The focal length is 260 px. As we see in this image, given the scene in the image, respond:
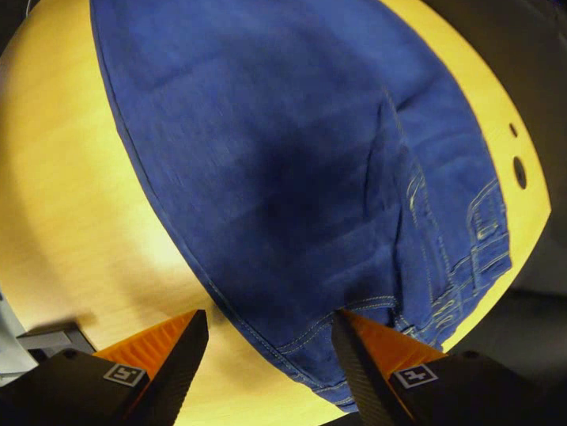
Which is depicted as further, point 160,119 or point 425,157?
point 425,157

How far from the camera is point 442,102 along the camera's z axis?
0.665 feet

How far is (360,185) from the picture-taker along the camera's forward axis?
16.8cm

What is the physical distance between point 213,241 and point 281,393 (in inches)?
6.18

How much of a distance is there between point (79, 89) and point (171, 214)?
13.7cm

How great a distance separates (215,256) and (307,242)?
0.187 feet

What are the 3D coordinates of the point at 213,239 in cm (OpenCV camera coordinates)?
(-4.1, 1.8, 14.3)

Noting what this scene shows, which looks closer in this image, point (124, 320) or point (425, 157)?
point (124, 320)

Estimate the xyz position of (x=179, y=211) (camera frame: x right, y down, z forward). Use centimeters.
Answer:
(-6.1, 0.0, 13.9)

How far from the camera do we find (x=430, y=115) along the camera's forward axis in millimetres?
195

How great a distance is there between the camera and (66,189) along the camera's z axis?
0.399ft

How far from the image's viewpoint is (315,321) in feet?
0.506

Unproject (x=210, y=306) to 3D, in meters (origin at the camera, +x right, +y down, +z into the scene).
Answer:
(-0.045, 0.068, 0.146)

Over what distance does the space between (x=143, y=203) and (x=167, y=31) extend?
156 millimetres

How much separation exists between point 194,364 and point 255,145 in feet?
0.485

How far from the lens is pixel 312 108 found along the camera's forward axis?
16.1 centimetres

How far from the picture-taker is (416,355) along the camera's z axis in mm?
83

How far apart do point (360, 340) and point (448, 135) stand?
8.73 inches

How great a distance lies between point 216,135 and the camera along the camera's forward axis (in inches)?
5.64

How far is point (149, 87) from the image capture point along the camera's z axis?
0.434 feet
